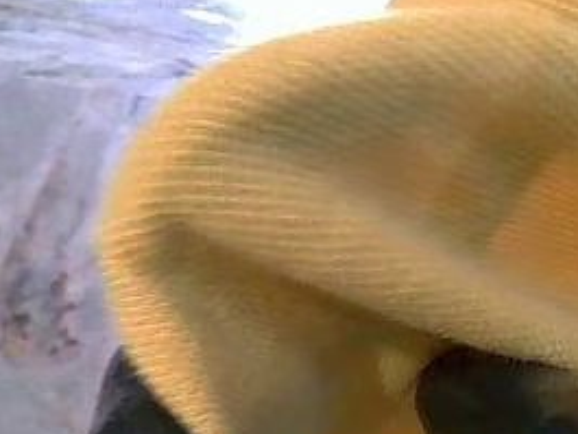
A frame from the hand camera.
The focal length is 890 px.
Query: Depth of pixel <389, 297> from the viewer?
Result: 78mm
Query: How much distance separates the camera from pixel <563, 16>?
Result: 80mm
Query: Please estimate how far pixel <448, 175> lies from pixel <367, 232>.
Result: 12mm
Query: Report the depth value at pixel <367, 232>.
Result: 75mm
